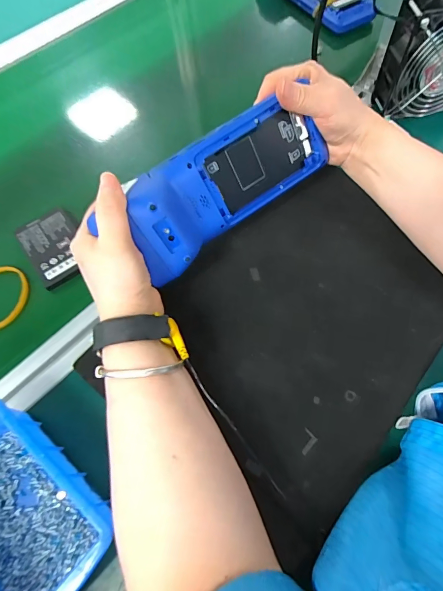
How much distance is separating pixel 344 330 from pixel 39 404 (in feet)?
0.952

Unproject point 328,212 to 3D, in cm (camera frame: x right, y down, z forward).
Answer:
(11.6, -8.8, 36.1)

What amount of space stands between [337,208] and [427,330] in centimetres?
15.4

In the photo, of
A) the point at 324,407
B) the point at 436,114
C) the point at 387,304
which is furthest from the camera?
the point at 436,114

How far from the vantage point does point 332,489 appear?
25.8 cm

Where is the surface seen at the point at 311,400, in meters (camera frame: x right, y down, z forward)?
(0.080, 0.093, 0.291)

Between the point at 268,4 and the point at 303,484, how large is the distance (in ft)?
2.382

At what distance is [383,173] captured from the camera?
1.042 feet

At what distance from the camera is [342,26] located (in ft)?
1.666

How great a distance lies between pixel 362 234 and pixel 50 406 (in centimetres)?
34.7

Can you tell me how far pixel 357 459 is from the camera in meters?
0.266

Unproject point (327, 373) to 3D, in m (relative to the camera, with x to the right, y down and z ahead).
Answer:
(0.098, 0.071, 0.303)

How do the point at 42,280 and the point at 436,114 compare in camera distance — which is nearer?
the point at 42,280

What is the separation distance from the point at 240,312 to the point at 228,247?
0.071 meters

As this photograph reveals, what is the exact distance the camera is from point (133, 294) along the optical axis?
0.892 ft

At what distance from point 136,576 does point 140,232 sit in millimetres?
231

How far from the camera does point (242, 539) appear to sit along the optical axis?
212mm

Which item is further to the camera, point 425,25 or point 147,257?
point 425,25

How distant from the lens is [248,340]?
325 millimetres

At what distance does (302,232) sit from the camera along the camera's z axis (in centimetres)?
36.1

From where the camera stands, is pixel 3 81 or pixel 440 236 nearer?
pixel 440 236

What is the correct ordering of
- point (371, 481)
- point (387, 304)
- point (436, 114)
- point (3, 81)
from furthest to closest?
point (3, 81) > point (436, 114) > point (387, 304) > point (371, 481)

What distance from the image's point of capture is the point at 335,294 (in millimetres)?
335
